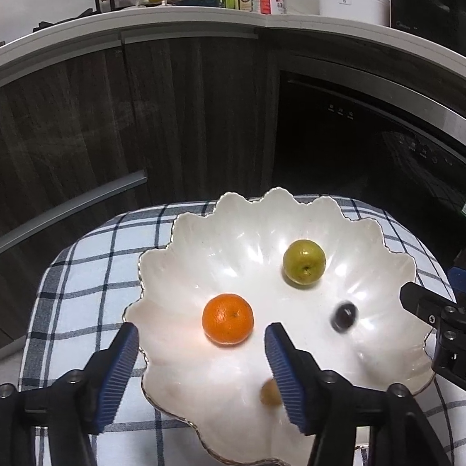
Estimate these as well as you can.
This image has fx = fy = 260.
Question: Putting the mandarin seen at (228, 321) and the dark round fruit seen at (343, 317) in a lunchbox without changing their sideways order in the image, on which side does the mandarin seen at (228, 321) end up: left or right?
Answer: Left.

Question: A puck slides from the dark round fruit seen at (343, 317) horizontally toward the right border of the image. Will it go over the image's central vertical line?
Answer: No.

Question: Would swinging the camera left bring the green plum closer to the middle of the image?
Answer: No.

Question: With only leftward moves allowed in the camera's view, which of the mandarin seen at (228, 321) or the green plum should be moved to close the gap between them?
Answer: The green plum.

